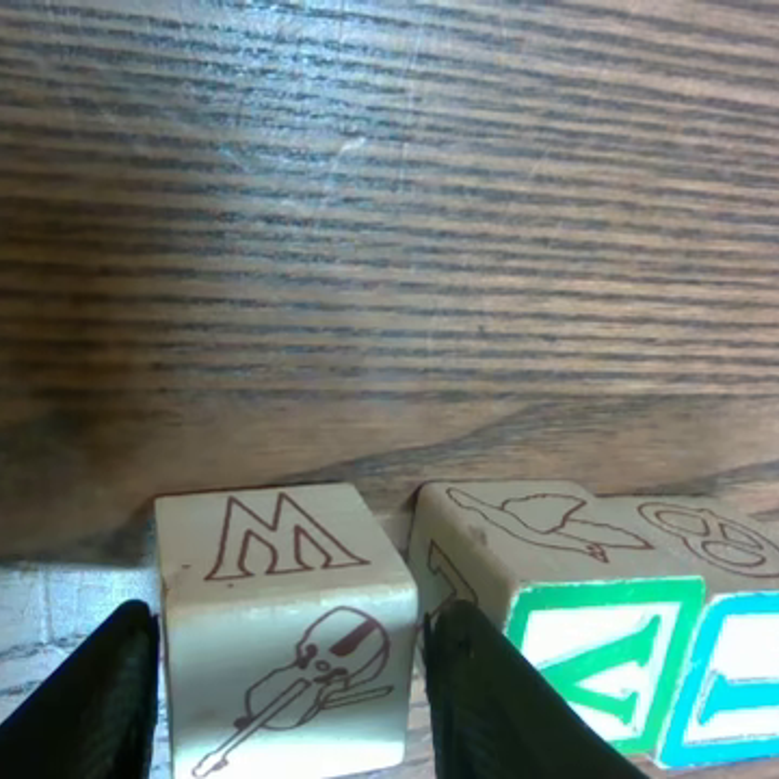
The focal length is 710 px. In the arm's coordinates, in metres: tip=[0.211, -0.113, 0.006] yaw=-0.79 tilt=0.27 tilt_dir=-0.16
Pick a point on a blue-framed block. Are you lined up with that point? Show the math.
Blue-framed block: at (775, 648)
Going straight down, the gripper lands at: (280, 639)
Error right in the image ≈ 0.070 m
Error up in the image ≈ -0.003 m
Image right, in the arm's axes = (cos(yaw), sin(yaw)) = (cos(-0.79), sin(-0.79)) = (0.704, -0.710)
Image up, in the arm's axes = (-sin(yaw), cos(yaw)) = (0.710, 0.704)
Move = error right × image right + error up × image up = 0.070 × (0.704, -0.710) + (-0.003) × (0.710, 0.704) = (0.047, -0.052) m
New position = tip + move = (0.211, -0.113) + (0.047, -0.052) = (0.258, -0.165) m
Length of the move = √(0.047² + (-0.052)²) = 0.070 m
Lined up (within 0.02 m)? 0.070 ≥ 0.02, so no
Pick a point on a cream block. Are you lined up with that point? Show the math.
Cream block: at (284, 628)
Going straight down, the gripper lands at: (280, 639)
Error right in the image ≈ -0.002 m
Error up in the image ≈ 0.011 m
Image right, in the arm's axes = (cos(yaw), sin(yaw)) = (cos(-0.79), sin(-0.79)) = (0.704, -0.710)
Image up, in the arm's axes = (-sin(yaw), cos(yaw)) = (0.710, 0.704)
Move = error right × image right + error up × image up = -0.002 × (0.704, -0.710) + 0.011 × (0.710, 0.704) = (0.006, 0.009) m
New position = tip + move = (0.211, -0.113) + (0.006, 0.009) = (0.217, -0.104) m
Length of the move = √(0.006² + 0.009²) = 0.011 m
Lined up (within 0.02 m)? 0.011 < 0.02, so yes
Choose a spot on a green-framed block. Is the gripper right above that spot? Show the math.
Green-framed block: at (578, 628)
Going straight down, the gripper lands at: (280, 639)
Error right in the image ≈ 0.037 m
Error up in the image ≈ 0.004 m
Image right, in the arm's axes = (cos(yaw), sin(yaw)) = (cos(-0.79), sin(-0.79)) = (0.704, -0.710)
Image up, in the arm's axes = (-sin(yaw), cos(yaw)) = (0.710, 0.704)
Move = error right × image right + error up × image up = 0.037 × (0.704, -0.710) + 0.004 × (0.710, 0.704) = (0.029, -0.023) m
New position = tip + move = (0.211, -0.113) + (0.029, -0.023) = (0.240, -0.136) m
Length of the move = √(0.029² + (-0.023)²) = 0.037 m
Lined up (within 0.02 m)? 0.037 ≥ 0.02, so no
